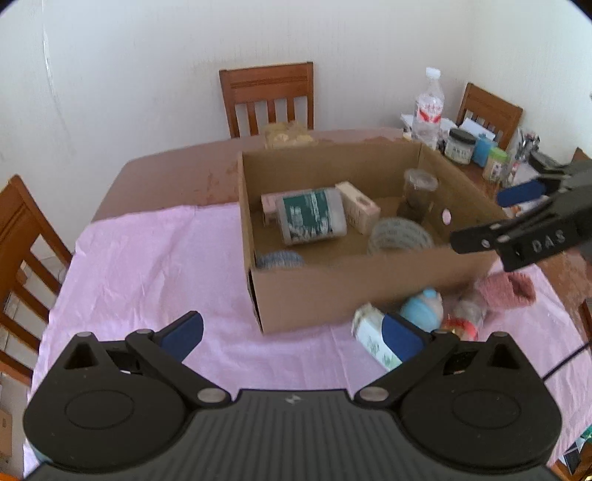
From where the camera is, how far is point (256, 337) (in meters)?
0.27

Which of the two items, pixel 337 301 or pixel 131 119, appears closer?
pixel 337 301

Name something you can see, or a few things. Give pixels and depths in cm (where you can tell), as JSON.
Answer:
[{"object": "pink sock", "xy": [507, 289], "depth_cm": 21.4}, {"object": "clear jar", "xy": [418, 192]}, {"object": "white-green carton", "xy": [370, 333], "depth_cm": 23.1}, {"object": "water bottle", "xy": [429, 107]}, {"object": "open cardboard box", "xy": [333, 292], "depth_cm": 22.9}, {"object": "blue-white toy", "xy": [424, 309], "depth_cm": 24.0}]

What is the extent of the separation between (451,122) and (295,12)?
86.6 centimetres

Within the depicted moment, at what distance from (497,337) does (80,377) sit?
13.5 cm

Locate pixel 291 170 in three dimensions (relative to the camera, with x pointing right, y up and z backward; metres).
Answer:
(-0.002, 0.110, -0.375)

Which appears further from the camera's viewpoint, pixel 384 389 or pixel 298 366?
pixel 298 366

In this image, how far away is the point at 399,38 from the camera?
91.3cm

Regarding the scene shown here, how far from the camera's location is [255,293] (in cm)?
21.8

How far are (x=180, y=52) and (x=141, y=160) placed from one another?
1.934ft

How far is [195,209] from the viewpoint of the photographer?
0.42m

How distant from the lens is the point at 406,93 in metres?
1.11

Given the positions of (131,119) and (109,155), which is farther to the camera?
(109,155)

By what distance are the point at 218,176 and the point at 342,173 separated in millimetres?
247

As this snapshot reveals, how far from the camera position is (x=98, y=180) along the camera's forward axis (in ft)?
3.52

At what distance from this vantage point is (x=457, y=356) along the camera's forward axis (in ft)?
0.26

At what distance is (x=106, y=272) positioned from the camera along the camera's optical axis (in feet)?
1.07

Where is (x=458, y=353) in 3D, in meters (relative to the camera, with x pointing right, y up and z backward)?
(0.057, -0.037, -0.079)
